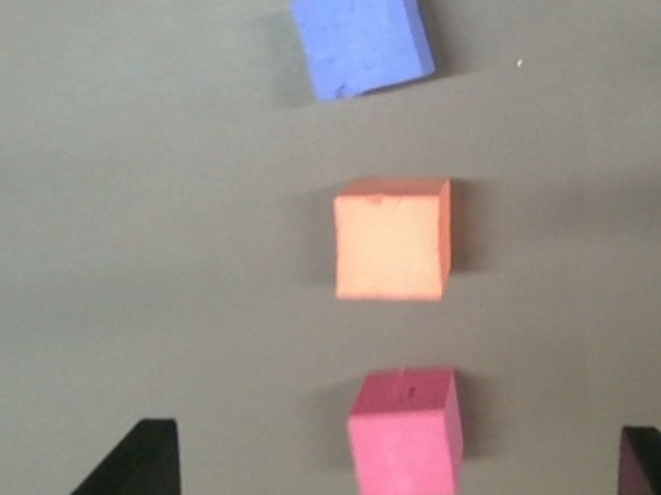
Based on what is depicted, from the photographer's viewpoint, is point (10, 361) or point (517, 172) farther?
point (10, 361)

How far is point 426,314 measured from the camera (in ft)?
1.631

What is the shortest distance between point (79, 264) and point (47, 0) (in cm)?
17.7

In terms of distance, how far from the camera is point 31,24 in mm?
505

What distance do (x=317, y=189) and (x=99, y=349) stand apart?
200 mm

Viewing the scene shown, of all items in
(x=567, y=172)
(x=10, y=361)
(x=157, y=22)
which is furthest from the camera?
(x=10, y=361)

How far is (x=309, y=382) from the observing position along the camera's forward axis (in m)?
0.532

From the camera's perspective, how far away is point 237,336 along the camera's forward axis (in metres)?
0.535

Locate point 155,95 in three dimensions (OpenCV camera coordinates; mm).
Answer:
(-112, -99, 499)

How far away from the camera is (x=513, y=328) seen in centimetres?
48.5

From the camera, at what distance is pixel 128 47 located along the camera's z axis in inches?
19.43

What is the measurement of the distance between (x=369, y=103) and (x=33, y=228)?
9.89 inches

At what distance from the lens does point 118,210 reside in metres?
0.529

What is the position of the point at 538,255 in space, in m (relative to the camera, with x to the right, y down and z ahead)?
(0.133, 0.005, 0.467)

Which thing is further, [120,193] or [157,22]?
[120,193]

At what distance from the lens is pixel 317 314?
516 millimetres

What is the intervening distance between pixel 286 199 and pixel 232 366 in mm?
128
